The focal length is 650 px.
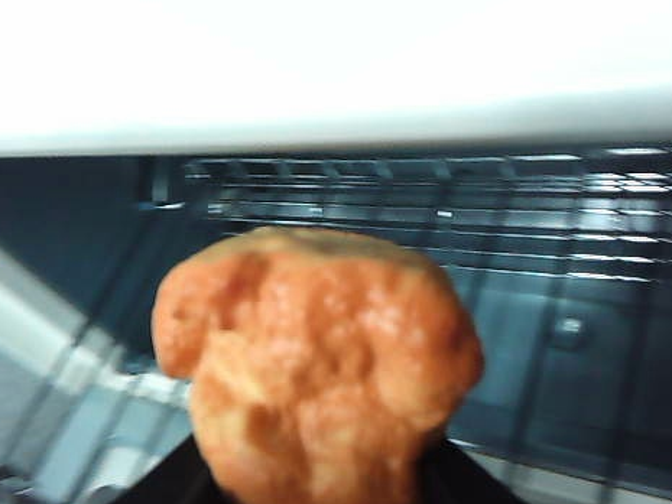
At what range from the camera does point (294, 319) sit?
8.5 cm

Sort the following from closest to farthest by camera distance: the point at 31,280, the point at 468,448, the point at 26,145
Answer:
the point at 26,145
the point at 468,448
the point at 31,280

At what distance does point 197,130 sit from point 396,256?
0.112 feet

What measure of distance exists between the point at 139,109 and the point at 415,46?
0.045m

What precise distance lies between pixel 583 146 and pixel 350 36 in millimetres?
33

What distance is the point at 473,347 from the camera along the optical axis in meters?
0.089

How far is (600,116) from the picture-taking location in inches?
2.64

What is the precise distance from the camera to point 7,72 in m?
0.130

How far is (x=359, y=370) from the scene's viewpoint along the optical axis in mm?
86

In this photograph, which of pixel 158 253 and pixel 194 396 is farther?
pixel 158 253

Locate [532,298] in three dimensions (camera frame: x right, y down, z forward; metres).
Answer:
(0.076, 0.018, 0.254)

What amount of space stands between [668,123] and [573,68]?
11 mm

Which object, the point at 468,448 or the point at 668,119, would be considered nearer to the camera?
the point at 668,119

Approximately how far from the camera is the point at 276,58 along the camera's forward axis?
90 millimetres

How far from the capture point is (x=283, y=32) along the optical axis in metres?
0.093

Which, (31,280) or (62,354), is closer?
(31,280)

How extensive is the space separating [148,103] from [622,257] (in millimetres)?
203

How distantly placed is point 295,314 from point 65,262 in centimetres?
21.8

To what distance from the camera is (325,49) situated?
8.6 cm

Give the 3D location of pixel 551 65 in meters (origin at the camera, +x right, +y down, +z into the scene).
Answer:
(0.022, -0.019, 0.068)

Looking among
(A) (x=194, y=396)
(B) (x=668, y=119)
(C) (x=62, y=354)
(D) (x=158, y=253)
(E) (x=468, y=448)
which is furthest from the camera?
(D) (x=158, y=253)

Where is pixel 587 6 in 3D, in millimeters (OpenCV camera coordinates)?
(26, -25, 69)

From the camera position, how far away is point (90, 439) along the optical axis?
28.9 centimetres
